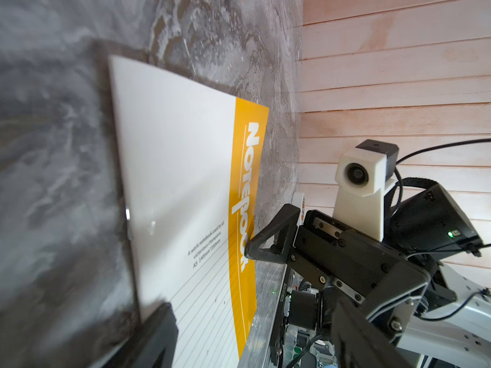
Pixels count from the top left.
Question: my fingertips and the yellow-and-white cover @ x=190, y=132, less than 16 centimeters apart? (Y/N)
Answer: Y

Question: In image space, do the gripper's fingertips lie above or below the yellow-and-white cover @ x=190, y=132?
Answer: below

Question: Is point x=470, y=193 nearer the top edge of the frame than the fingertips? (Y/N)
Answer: Y

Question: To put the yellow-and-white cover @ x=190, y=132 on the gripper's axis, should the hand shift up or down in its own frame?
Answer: up

